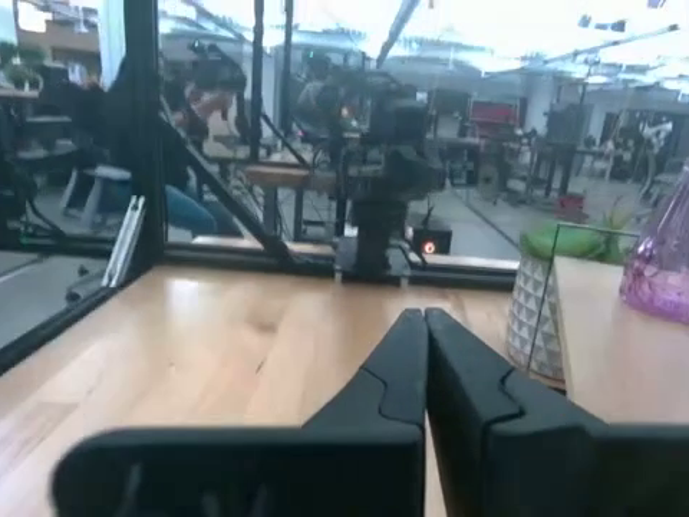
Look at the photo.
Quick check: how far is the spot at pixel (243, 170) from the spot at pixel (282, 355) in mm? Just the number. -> 347
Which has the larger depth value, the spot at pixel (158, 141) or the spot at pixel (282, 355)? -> spot at pixel (158, 141)
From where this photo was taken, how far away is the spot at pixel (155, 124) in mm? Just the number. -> 709
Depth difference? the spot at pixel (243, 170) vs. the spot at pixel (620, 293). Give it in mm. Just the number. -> 415
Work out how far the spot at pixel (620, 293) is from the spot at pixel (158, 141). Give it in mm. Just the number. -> 651
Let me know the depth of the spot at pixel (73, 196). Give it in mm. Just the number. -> 806
